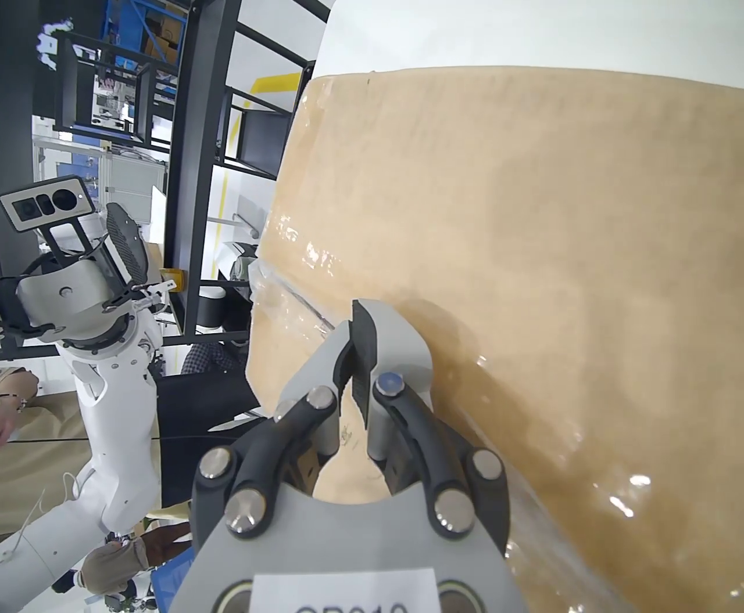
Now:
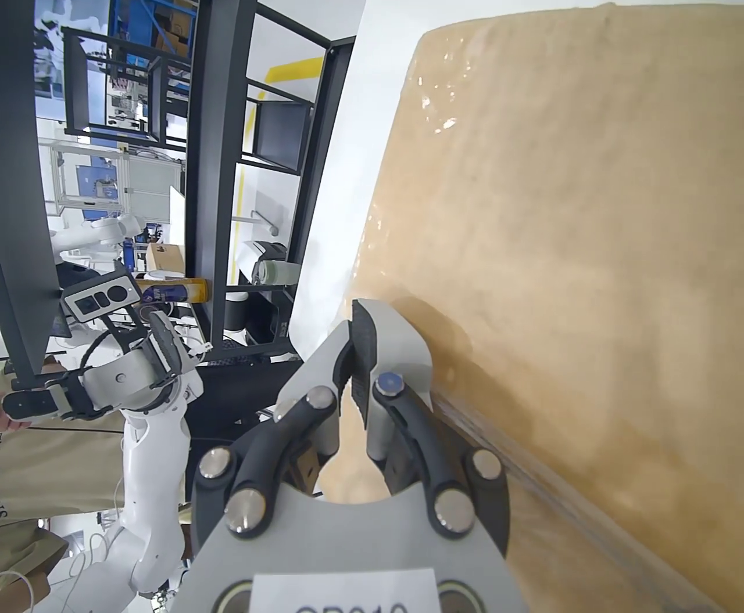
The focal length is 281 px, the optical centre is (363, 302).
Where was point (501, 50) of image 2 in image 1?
[334, 96]
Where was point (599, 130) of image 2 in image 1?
[357, 136]
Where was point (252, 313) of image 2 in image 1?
[229, 313]
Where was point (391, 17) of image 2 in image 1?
[343, 50]
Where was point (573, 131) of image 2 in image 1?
[350, 137]
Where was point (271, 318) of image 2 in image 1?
[246, 316]
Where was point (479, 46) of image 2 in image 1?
[327, 93]
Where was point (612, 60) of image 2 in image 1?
[366, 102]
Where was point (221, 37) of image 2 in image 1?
[206, 54]
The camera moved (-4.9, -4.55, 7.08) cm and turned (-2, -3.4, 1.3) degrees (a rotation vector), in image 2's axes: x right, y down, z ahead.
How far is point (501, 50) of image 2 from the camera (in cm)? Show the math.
Match in image 1: (334, 96)
Lens distortion: too large to triangulate
Estimated depth ≈ 7.3 cm
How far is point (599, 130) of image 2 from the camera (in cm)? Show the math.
Match in image 1: (357, 136)
Lens distortion: too large to triangulate
Estimated depth ≈ 5.7 cm
